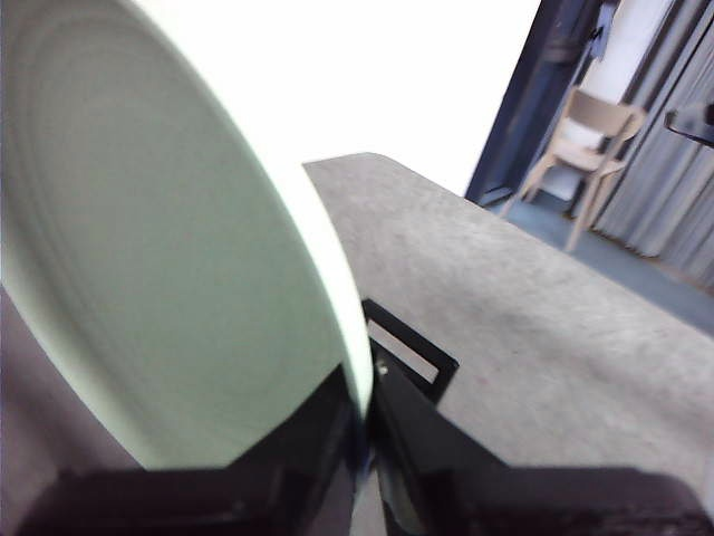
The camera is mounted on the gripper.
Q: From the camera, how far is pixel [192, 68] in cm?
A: ~8.1 cm
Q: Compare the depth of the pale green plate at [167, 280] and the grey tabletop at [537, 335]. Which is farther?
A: The grey tabletop
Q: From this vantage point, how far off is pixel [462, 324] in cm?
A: ~67.6 cm
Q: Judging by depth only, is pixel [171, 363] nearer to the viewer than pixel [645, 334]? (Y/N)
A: Y
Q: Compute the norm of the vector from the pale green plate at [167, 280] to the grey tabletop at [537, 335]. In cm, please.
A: ~61.6 cm
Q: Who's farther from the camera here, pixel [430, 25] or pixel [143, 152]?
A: Pixel [430, 25]
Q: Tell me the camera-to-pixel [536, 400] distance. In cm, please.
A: ~58.7 cm
